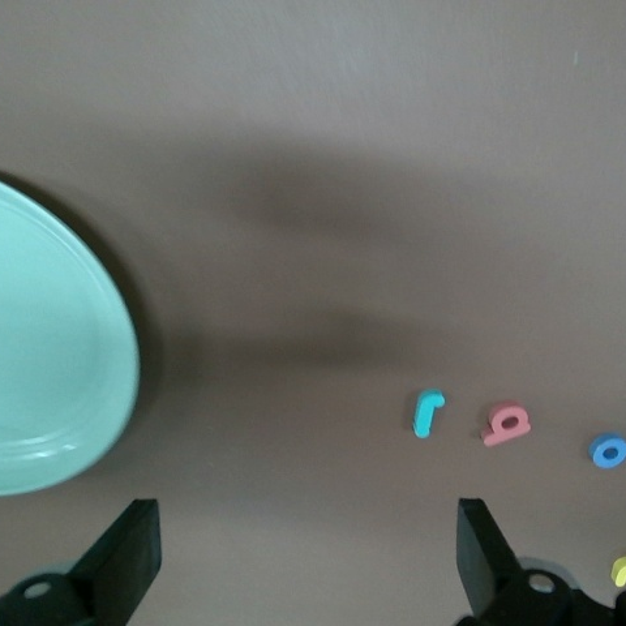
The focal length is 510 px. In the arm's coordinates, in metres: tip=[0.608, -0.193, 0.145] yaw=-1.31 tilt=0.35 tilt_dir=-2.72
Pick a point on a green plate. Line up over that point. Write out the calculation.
Green plate: at (13, 339)
Where the gripper would land: (308, 317)
Error right in the image: about -0.170 m
Error up in the image: about -0.003 m
Image right, in the arm's axes = (cos(yaw), sin(yaw)) = (cos(-1.31), sin(-1.31)) = (0.258, -0.966)
Image up, in the arm's axes = (-sin(yaw), cos(yaw)) = (0.966, 0.258)
Move = error right * image right + error up * image up = -0.170 * (0.258, -0.966) + (-0.003) * (0.966, 0.258) = (-0.047, 0.163) m
Target = tip + move = (0.608, -0.193) + (-0.047, 0.163) = (0.561, -0.030) m
Distance to move = sqrt((-0.047)^2 + 0.163^2) = 0.170 m
Lined up already (within 0.02 m)? 0.170 >= 0.02, so no
